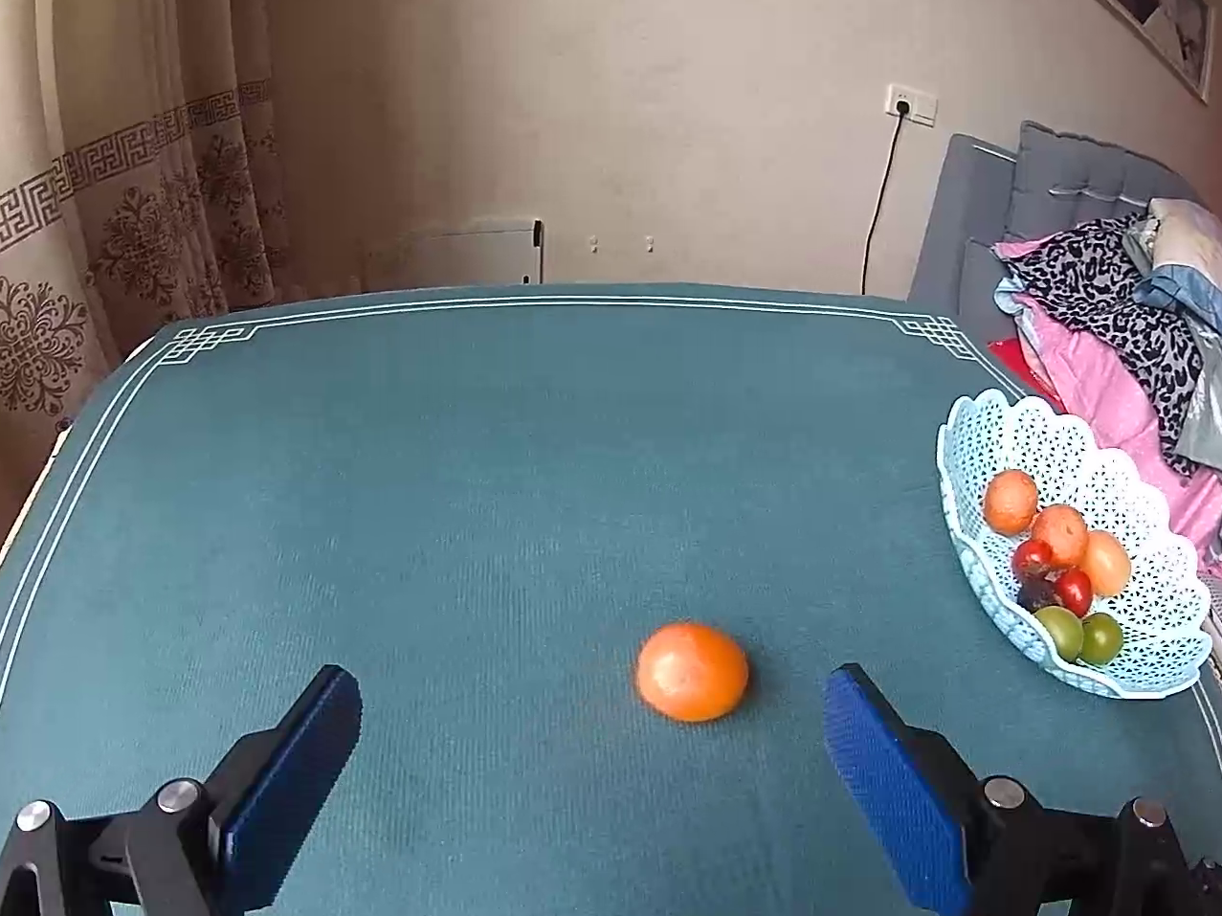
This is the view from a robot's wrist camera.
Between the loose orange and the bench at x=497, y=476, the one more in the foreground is the loose orange.
